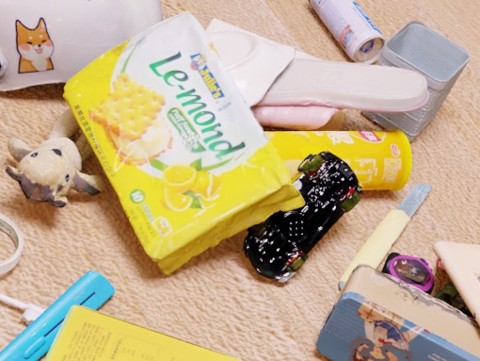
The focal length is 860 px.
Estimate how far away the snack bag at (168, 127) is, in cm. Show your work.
Opposite edges: (125, 42), (226, 239)
True size ≈ 22.1 cm
Apparent size = sqrt((226 - 125)^2 + (239 - 42)^2) = 221 px
Depth = focal length * true size / apparent size = 860 * 22.1 / 221 = 86.0 cm
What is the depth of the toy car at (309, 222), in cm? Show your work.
Opposite edges: (347, 162), (254, 269)
True size ≈ 14.6 cm
Apparent size = sqrt((347 - 254)^2 + (269 - 162)^2) = 142 px
Depth = focal length * true size / apparent size = 860 * 14.6 / 142 = 88.4 cm
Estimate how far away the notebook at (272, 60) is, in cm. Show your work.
Opposite edges: (210, 21), (340, 122)
True size ≈ 20.6 cm
Apparent size = sqrt((340 - 210)^2 + (122 - 21)^2) = 165 px
Depth = focal length * true size / apparent size = 860 * 20.6 / 165 = 107.4 cm
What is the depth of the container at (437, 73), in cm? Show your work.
Opposite edges: (440, 33), (383, 128)
True size ≈ 13.7 cm
Apparent size = sqrt((440 - 383)^2 + (128 - 33)^2) = 111 px
Depth = focal length * true size / apparent size = 860 * 13.7 / 111 = 106.1 cm
